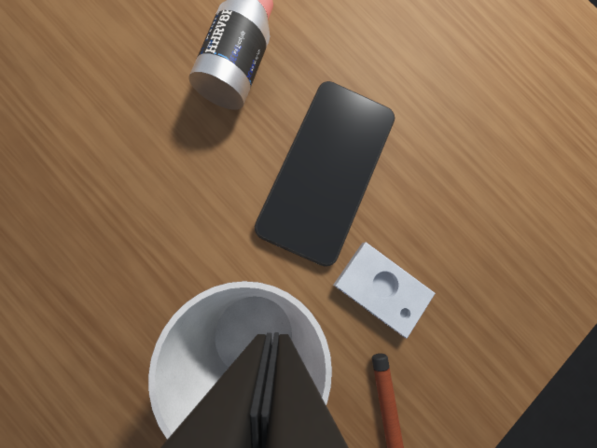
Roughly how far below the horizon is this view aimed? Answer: 82 degrees
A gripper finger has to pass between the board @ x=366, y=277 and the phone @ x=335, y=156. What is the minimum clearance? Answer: 1.0 cm
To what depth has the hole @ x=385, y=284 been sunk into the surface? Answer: 0.7 cm
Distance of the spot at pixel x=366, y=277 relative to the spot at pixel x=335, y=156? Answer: 10.1 cm
